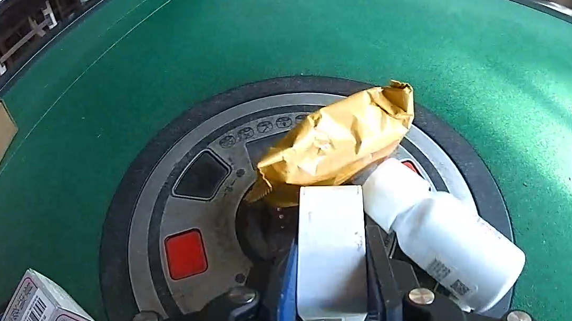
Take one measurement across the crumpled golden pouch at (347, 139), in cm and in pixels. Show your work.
Actual size ~ 7.2 cm
Edges: (255, 182), (414, 109)
Apparent size = sqrt((414 - 255)**2 + (182 - 109)**2) = 175 px
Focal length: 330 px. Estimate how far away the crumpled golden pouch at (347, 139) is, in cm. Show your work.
Depth = focal length * actual size / apparent size = 330 * 7.2 / 175 = 13.6 cm
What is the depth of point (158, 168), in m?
0.181
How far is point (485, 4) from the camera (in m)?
0.357
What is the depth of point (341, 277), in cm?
9.8
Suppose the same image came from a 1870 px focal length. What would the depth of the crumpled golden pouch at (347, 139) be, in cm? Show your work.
Depth = focal length * actual size / apparent size = 1870 * 7.2 / 175 = 76.9 cm
